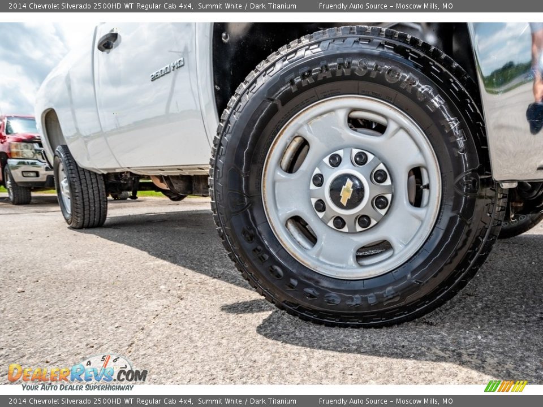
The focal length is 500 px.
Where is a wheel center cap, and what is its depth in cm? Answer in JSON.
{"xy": [347, 191], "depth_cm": 133.5}
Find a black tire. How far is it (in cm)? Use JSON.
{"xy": [451, 151], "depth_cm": 124.2}
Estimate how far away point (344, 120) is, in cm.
135.0
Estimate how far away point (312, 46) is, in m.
1.353
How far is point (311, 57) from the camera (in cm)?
132.8
